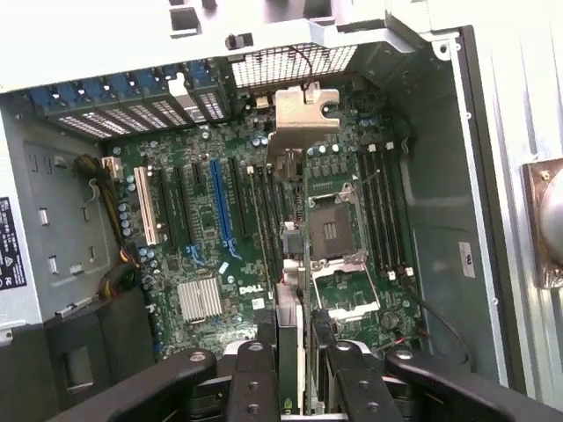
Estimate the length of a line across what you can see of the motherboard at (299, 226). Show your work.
True span ≈ 30.4 cm
Opposite edges: (136, 250), (404, 211)
Span in pixels = sqrt((404 - 136)^2 + (250 - 211)^2) = 271 px
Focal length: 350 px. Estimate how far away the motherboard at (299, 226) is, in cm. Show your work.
Depth = focal length * true span / span in pixels = 350 * 30.4 / 271 = 39.3 cm
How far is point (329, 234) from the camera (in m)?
0.391
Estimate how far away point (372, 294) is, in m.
0.396
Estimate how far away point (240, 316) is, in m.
0.390
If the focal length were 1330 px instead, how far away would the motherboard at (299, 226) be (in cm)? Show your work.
Depth = focal length * true span / span in pixels = 1330 * 30.4 / 271 = 149.2 cm
